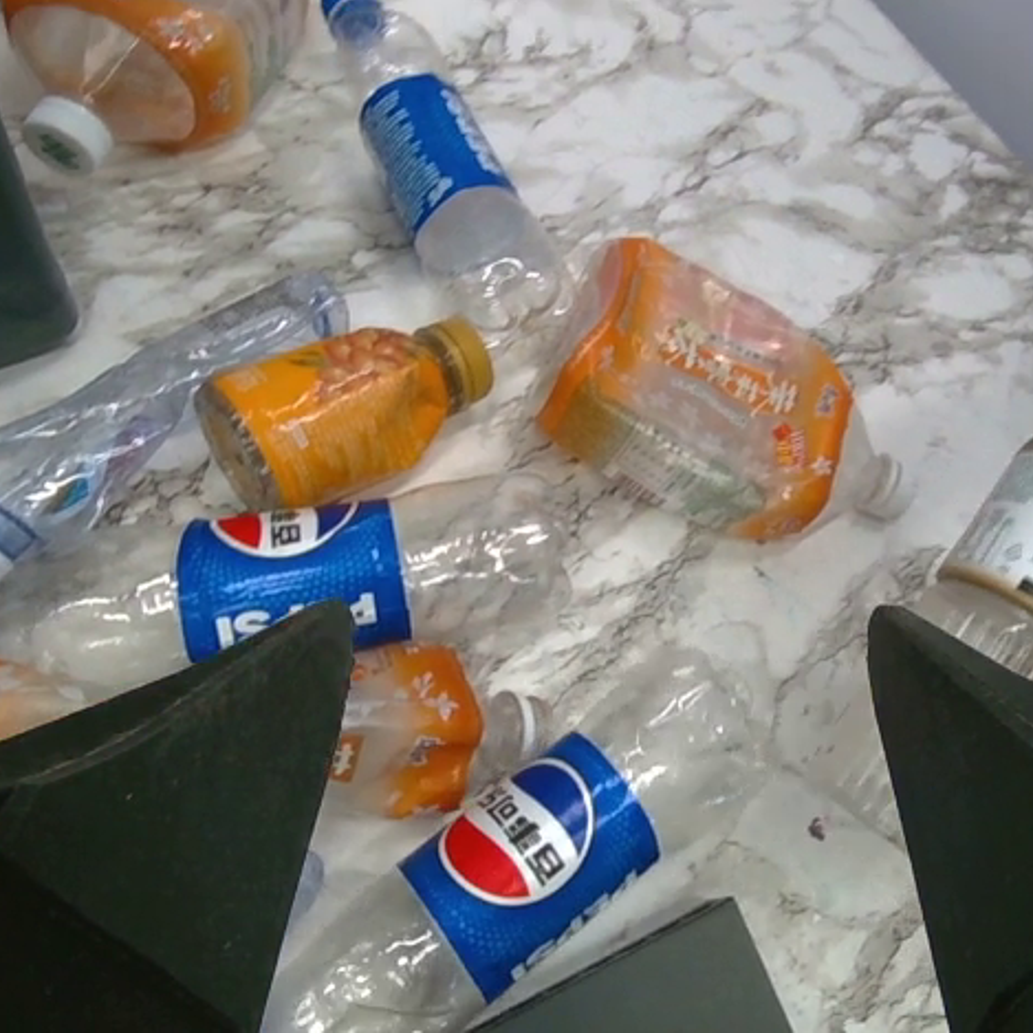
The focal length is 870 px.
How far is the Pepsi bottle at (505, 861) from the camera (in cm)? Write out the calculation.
Actual span ≈ 5.5 cm
Endpoints: (463, 809), (565, 937)
Span in the image = √((565 - 463)² + (937 - 809)²) = 164 px
Depth = focal length · actual span / span in the image = 870 · 5.5 / 164 = 29.2 cm
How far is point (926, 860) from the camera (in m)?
0.120
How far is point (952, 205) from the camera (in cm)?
59.4
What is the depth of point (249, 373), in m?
0.329
